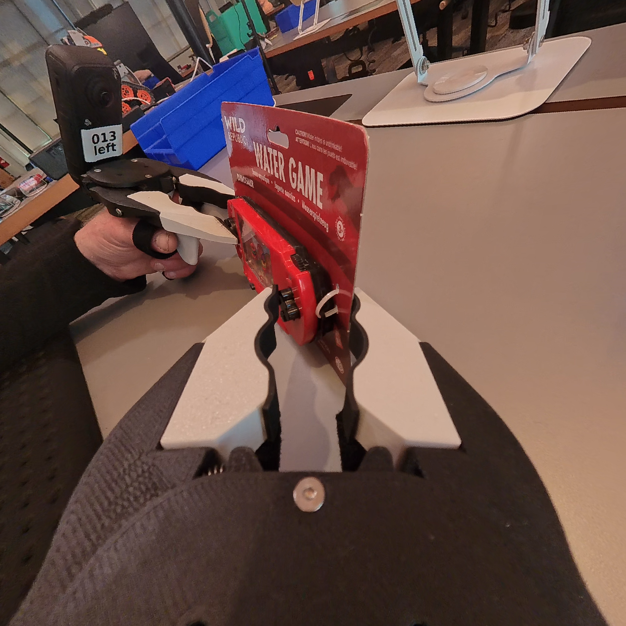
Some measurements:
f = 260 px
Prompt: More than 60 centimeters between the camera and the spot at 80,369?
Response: no

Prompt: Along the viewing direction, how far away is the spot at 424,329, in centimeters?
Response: Roughly 18.3 centimeters.

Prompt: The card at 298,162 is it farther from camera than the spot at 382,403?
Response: yes

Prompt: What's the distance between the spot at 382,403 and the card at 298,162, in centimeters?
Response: 11.5 centimeters

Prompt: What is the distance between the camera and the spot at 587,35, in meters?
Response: The camera is 0.310 meters from the spot at 587,35.

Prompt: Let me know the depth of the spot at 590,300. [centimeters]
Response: That's 15.5 centimeters.

